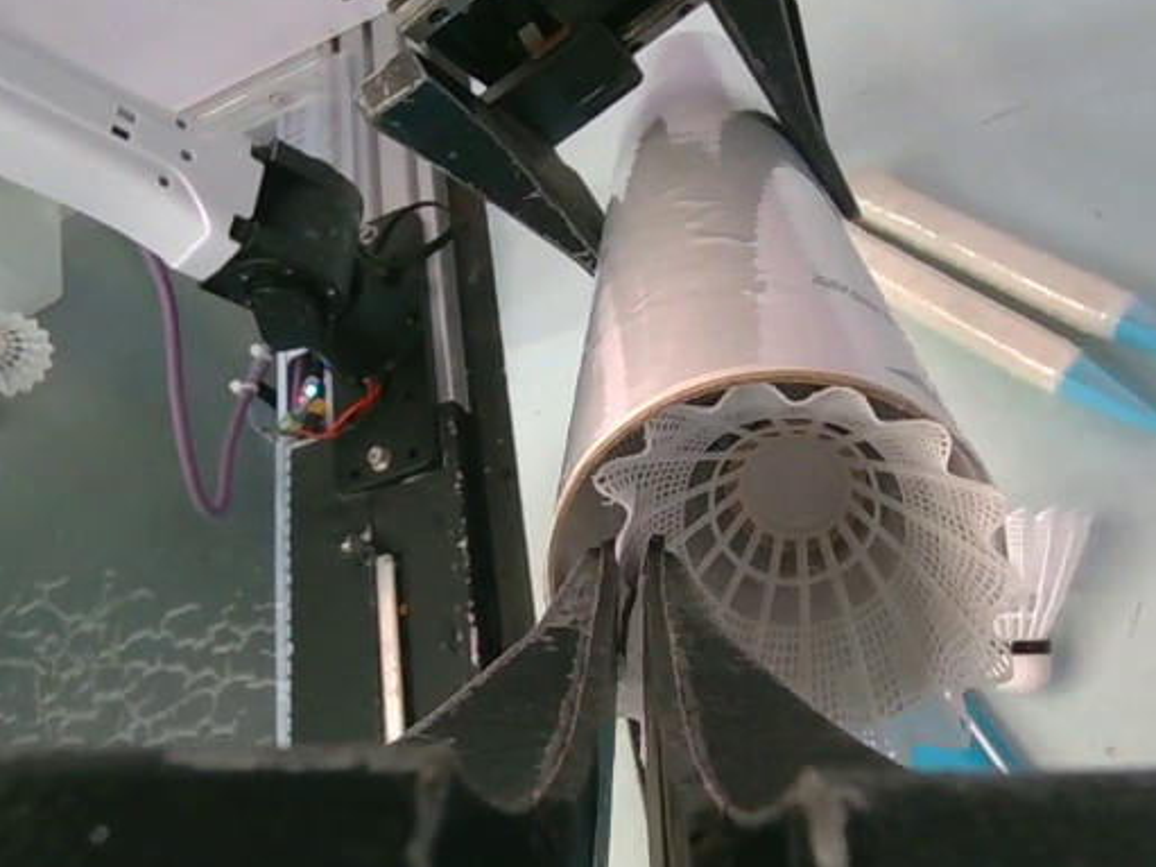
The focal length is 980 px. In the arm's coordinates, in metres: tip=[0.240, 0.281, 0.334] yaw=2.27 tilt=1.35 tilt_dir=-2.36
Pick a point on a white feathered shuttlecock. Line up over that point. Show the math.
White feathered shuttlecock: pixel (813, 514)
Where the gripper would land: (628, 568)
Gap right in the picture ≈ 0.026 m
Gap up in the picture ≈ 0.014 m
Picture right, in the arm's axes = (cos(yaw), sin(yaw)) = (cos(2.27), sin(2.27)) = (-0.644, 0.765)
Picture up, in the arm's axes = (-sin(yaw), cos(yaw)) = (-0.765, -0.644)
Move = gap right × picture right + gap up × picture up = 0.026 × (-0.644, 0.765) + 0.014 × (-0.765, -0.644) = (-0.027, 0.011) m
New position = tip + move = (0.240, 0.281) + (-0.027, 0.011) = (0.213, 0.292) m
Length of the move = √((-0.027)² + 0.011²) = 0.029 m
Already lined up (within 0.02 m)? 0.029 ≥ 0.02, so no
